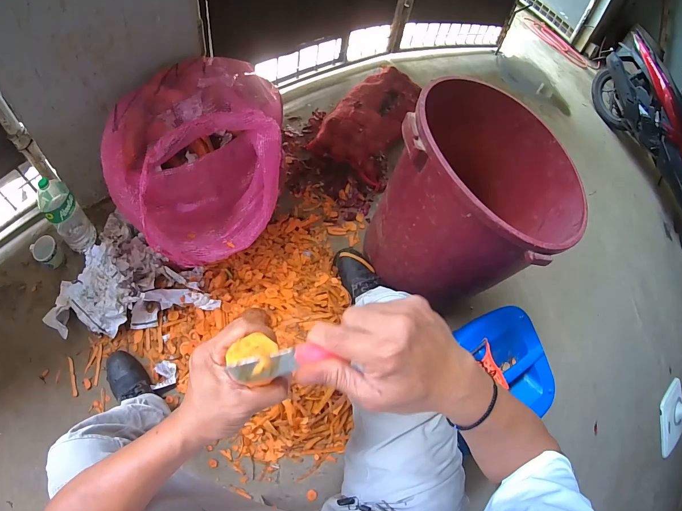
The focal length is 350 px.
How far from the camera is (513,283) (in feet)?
3.762

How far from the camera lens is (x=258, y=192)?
72.0 cm

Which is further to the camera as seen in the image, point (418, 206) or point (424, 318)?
point (418, 206)

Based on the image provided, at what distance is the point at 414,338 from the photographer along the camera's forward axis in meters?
0.248

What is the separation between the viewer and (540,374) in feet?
2.148

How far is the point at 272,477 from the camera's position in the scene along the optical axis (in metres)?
0.737

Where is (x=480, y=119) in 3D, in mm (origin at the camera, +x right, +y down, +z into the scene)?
(407, -373, 874)

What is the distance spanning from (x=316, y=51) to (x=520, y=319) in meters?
1.173

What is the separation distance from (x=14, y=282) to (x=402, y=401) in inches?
46.51

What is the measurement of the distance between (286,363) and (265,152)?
1.674 feet

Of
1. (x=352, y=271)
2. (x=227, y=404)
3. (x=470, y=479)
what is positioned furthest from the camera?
(x=352, y=271)

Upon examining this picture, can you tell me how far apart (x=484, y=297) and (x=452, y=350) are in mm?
925

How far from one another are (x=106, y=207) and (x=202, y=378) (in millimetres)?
963

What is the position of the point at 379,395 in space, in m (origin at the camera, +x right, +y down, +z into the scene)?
(0.033, 0.103, 0.247)

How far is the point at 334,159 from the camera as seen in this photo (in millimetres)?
1144

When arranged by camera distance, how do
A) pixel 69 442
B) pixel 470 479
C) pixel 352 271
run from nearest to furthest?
pixel 69 442
pixel 470 479
pixel 352 271

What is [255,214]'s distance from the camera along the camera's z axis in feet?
2.453

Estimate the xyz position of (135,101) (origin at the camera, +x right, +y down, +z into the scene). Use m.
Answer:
(-0.439, -0.359, 0.629)

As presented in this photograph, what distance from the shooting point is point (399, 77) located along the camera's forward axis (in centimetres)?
130.5

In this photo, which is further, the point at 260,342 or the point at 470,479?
the point at 470,479

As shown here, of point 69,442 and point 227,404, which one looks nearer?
point 227,404

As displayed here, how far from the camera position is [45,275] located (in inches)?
30.35

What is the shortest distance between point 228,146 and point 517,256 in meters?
0.624
